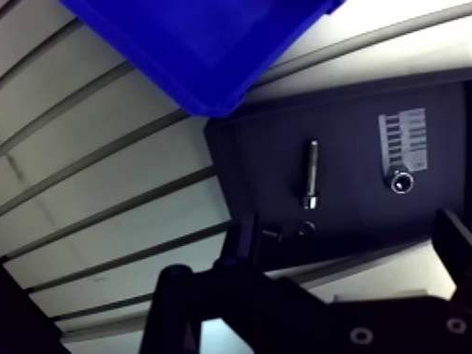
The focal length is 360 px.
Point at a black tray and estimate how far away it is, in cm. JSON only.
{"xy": [366, 217], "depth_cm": 28.7}
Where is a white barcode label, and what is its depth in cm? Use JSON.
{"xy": [402, 125], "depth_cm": 25.1}
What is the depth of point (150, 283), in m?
0.326
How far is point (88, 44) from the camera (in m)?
0.222
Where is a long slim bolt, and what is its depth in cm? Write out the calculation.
Position in the image: (310, 198)
Endpoints: (310, 209), (311, 140)
Span in pixels = sqrt((311 - 310)**2 + (209 - 140)**2) = 69 px
Actual span ~ 5.1 cm
Distance from the camera = focal length * actual span / span in pixels = 360 * 5.1 / 69 = 26.6 cm
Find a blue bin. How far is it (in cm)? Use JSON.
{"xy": [203, 44], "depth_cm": 22.8}
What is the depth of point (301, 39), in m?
0.230
